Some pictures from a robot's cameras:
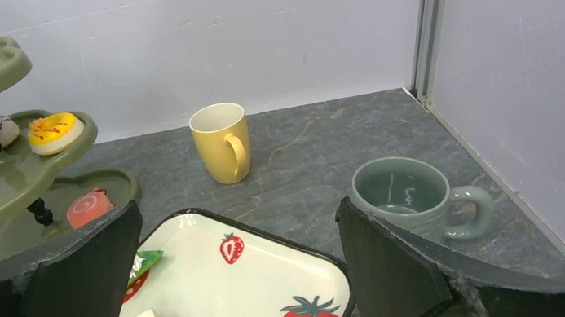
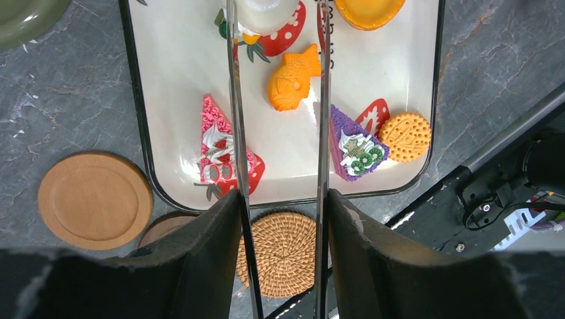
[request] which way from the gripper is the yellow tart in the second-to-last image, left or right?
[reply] left
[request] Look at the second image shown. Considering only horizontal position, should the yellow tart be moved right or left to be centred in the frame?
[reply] left
